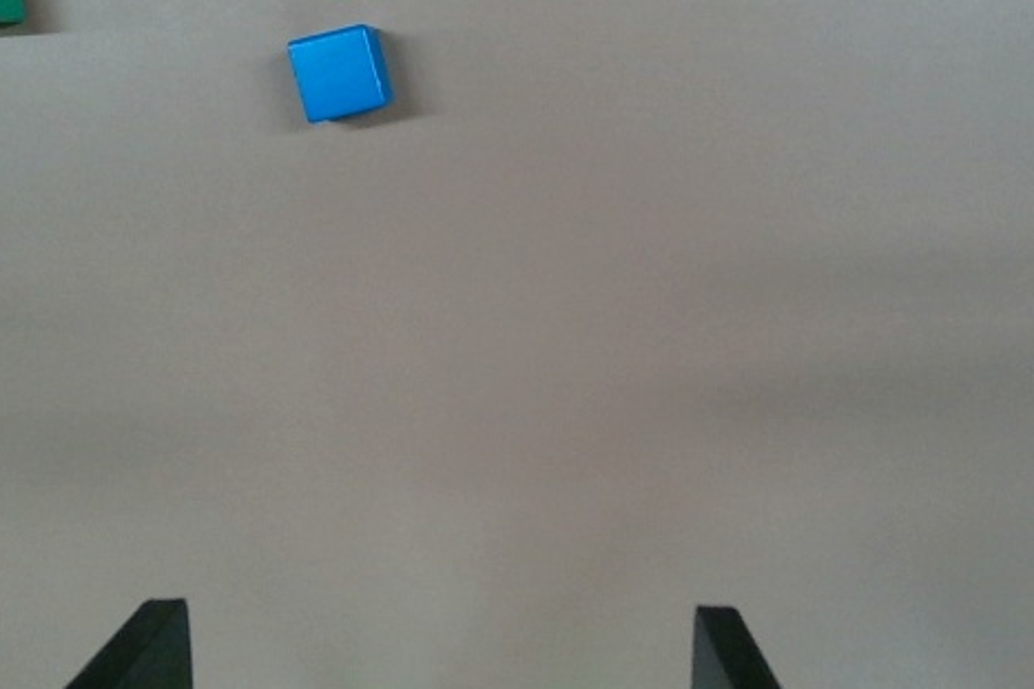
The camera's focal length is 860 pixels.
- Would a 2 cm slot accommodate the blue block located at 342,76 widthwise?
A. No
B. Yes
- A.
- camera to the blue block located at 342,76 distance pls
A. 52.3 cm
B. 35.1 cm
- A.
